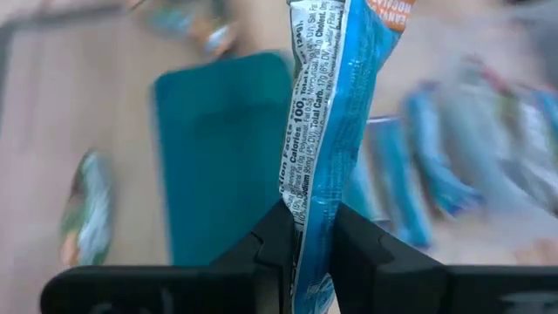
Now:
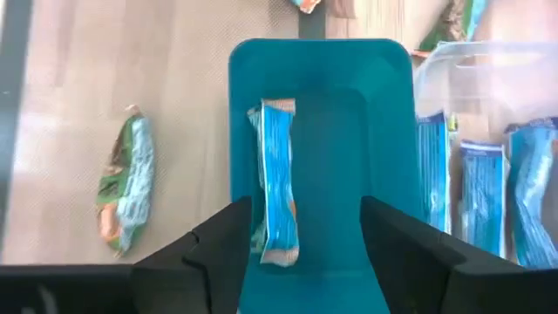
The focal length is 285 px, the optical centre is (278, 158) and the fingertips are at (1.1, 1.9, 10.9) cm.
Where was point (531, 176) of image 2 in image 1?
[424, 131]
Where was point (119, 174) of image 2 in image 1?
[80, 208]
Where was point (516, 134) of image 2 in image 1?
[409, 102]
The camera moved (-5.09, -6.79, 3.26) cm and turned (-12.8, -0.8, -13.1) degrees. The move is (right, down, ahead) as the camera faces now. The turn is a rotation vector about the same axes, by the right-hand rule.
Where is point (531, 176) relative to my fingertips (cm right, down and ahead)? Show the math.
Match in image 1: (424, 131)
Lens distortion: small
Without the rotation = (424, 131) rotated by (12.8, 0.8, 13.1) degrees = (444, 101)
Shift in x = 444 - 531 = -87 px
Pixels from centre = 444 - 278 = 166 px
Depth = (focal length · move right - pixels from centre · move ahead) / shift = (285 · (-5.09) - 166 · 3.26) / (-87) = (-1450.65 - 541.16) / (-87) = -1991.81 / (-87) = 22.9 cm
Right of the camera ≈ 20.6 cm
Down from the camera ≈ 1.5 cm
From the fingertips = (right, down, depth) - fingertips = (20.6, 1.5, 22.9) - (1.1, 1.9, 10.9) = (19.5, -0.4, 12.0) cm
Between the fingers? no
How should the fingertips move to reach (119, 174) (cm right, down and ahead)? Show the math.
Match in image 1: (80, 208)
Lens distortion: small
Without the rotation = (80, 208) rotated by (12.8, 0.8, 13.1) degrees = (86, 99)
Shift in y = 99 - 174 = -75 px
Pixels from centre = 99 - 158 = -59 px
Depth = (focal length · move down - pixels from centre · move ahead) / shift = (285 · (-6.79) - (-59) · 3.26) / (-75) = (-1935.15 - (-192.34)) / (-75) = -1742.81 / (-75) = 23.2 cm
Right of the camera = (x - centre x) · depth / focal length = (119 - 278) · 23.2 / 285 = -12.9 cm
Down from the camera = (y - centre y) · depth / focal length = (174 - 158) · 23.2 / 285 = 1.3 cm
From the fingertips = (right, down, depth) - fingertips = (-12.9, 1.3, 23.2) - (1.1, 1.9, 10.9) = (-14.0, -0.6, 12.3) cm
Between the fingers? no
